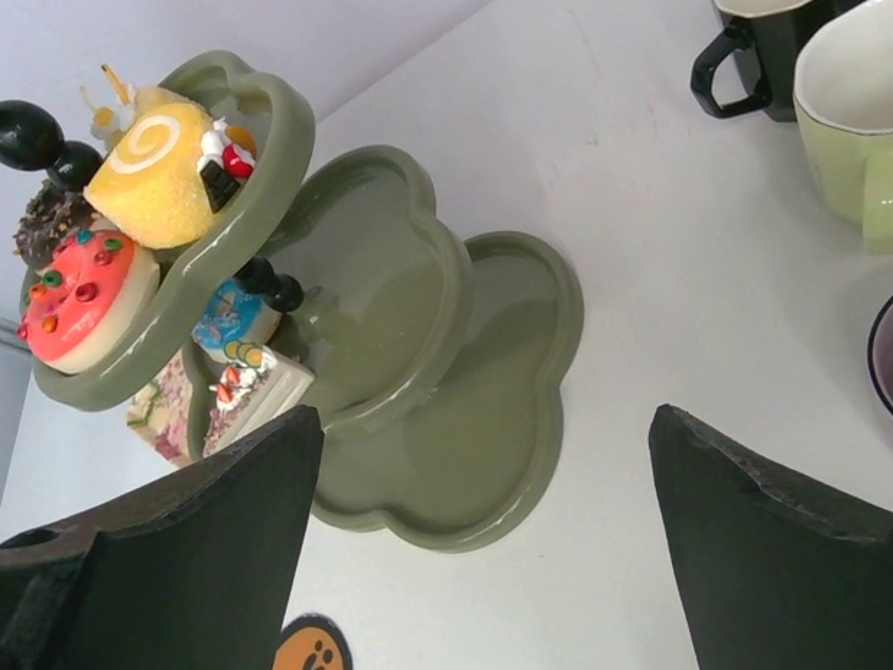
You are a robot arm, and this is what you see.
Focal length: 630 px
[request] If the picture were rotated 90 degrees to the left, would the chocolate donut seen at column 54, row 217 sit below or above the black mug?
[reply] below
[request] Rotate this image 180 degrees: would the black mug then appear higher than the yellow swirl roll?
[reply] no
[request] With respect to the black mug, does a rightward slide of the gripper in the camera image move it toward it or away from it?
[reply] toward it
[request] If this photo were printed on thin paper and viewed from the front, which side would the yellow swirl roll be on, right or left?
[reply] left
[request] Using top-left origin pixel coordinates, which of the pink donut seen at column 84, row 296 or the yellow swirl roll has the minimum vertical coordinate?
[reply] the yellow swirl roll
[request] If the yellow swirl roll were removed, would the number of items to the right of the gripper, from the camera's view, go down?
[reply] no
